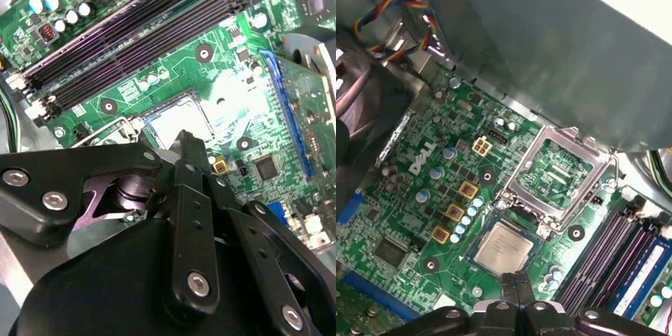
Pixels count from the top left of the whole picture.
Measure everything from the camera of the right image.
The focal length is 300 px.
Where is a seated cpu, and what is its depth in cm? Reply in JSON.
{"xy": [504, 249], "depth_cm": 20.7}
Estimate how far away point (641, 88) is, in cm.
9.9
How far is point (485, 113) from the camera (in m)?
0.214
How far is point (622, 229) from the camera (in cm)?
20.8
